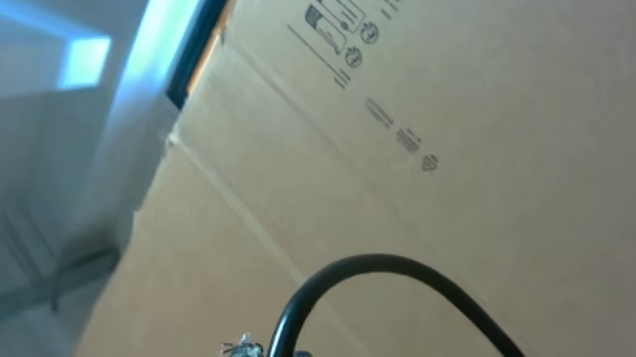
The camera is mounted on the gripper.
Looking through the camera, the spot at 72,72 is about 2.714 m away.
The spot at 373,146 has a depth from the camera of 0.430 m.
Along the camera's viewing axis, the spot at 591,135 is 0.331 m out.
